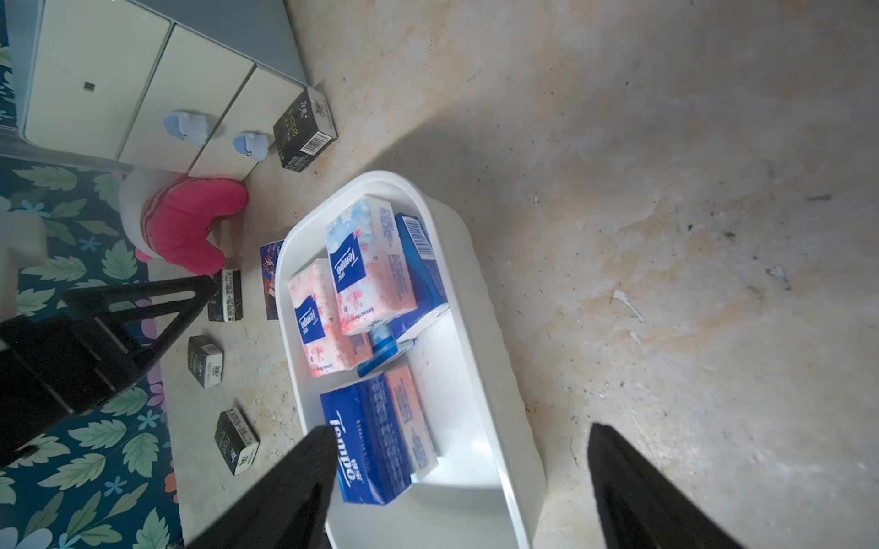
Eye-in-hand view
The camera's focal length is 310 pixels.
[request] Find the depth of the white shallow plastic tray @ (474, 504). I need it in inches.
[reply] Approx. 9 inches.
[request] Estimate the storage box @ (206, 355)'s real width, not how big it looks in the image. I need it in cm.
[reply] Approx. 5 centimeters.
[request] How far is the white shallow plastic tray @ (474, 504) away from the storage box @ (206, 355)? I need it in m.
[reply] Approx. 0.41 meters.
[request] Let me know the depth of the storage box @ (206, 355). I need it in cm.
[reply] Approx. 43 centimeters.
